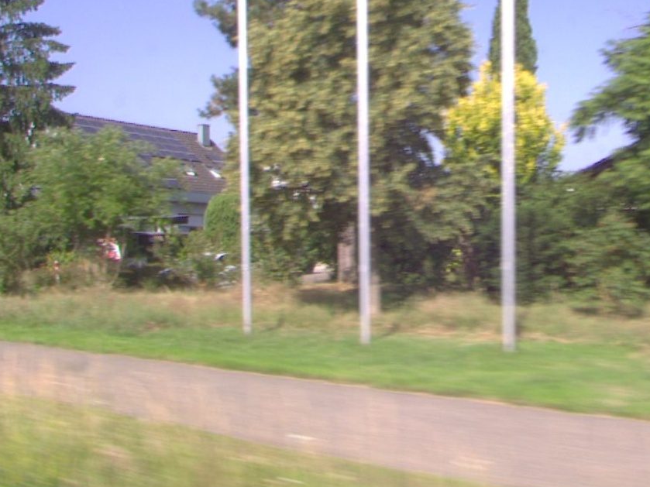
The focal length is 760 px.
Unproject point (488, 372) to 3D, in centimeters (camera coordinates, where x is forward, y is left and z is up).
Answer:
(863, -189, -144)

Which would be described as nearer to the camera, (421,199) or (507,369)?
(507,369)

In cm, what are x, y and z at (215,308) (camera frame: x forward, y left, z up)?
(1547, 205, -123)

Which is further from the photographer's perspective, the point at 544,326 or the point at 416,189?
the point at 416,189

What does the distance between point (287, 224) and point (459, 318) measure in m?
4.47

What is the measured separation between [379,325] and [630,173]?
547 cm

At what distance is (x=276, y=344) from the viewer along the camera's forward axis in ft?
38.6

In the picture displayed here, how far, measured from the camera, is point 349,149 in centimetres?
1374

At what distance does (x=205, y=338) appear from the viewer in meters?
13.0

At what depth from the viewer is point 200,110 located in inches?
1010

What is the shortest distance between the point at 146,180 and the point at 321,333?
10798mm

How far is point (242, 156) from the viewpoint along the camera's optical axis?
14019 millimetres

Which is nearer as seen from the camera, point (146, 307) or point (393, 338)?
point (393, 338)

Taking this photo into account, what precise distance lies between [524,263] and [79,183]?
1250 centimetres

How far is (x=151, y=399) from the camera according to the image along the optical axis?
25.9 feet

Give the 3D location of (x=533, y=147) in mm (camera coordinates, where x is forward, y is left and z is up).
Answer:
(19380, -5467, 2441)

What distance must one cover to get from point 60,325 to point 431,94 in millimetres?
8151

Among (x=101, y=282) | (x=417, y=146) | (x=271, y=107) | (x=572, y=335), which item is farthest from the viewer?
(x=101, y=282)

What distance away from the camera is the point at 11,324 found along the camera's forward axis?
16.0 metres

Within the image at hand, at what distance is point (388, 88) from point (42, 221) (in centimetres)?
1293

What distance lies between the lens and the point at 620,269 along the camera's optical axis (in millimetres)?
13415

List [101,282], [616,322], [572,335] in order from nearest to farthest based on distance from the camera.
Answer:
1. [572,335]
2. [616,322]
3. [101,282]

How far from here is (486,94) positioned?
21502mm
